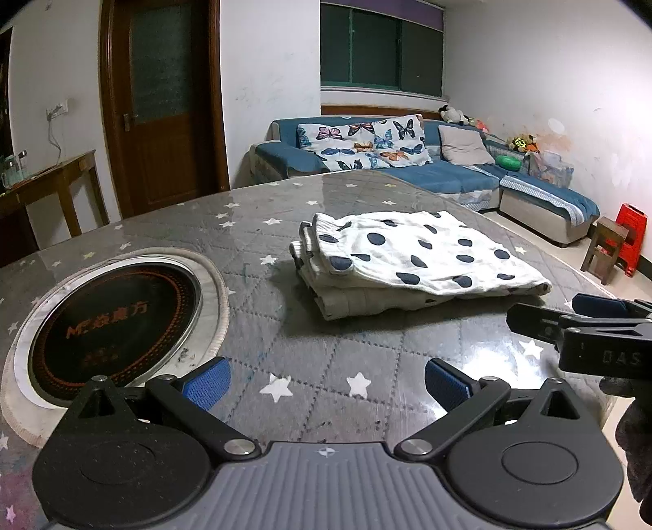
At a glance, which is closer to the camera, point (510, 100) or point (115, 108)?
point (115, 108)

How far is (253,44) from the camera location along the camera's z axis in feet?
5.198

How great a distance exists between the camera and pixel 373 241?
1.038ft

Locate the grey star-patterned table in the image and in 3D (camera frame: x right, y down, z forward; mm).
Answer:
(285, 212), at (-71, -125, 500)

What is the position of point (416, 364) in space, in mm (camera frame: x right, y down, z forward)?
(73, 64, 236)

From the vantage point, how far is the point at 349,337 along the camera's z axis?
10.36 inches

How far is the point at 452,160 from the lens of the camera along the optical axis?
243.1 cm

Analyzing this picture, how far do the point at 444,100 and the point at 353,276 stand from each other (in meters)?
3.824

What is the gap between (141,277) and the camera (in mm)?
347

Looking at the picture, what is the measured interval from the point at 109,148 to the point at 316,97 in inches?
62.69

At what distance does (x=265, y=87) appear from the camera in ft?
5.980

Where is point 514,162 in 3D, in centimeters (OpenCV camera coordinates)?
(176.4, -116.5, 229.3)

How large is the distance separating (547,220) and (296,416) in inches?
97.20

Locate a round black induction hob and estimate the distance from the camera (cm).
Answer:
(114, 314), 28.6 cm

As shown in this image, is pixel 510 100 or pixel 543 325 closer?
pixel 543 325

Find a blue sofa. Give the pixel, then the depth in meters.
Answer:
[448,171], 2.133 meters

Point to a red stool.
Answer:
(630, 241)

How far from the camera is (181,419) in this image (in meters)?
0.070

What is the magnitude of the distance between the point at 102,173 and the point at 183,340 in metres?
2.117

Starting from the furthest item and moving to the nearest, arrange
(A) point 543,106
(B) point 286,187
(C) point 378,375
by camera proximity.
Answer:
(A) point 543,106
(B) point 286,187
(C) point 378,375

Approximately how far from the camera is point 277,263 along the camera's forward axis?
364 millimetres
